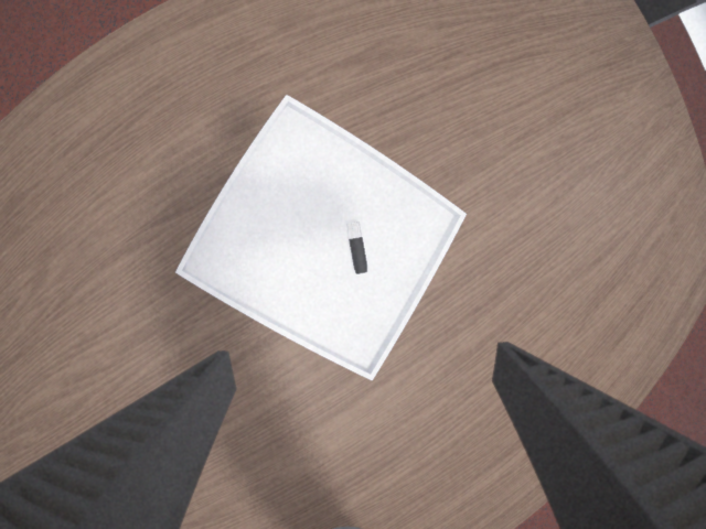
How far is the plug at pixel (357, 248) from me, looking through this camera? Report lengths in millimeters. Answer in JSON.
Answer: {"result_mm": 333}
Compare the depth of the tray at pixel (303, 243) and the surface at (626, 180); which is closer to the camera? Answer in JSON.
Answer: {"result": "tray at pixel (303, 243)"}
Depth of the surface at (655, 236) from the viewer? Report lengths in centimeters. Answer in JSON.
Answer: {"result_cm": 46.5}
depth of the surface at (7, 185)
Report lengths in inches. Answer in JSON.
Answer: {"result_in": 10.1}
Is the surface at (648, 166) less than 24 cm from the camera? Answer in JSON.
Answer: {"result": false}
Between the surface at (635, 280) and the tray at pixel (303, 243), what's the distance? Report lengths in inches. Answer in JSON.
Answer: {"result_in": 21.0}
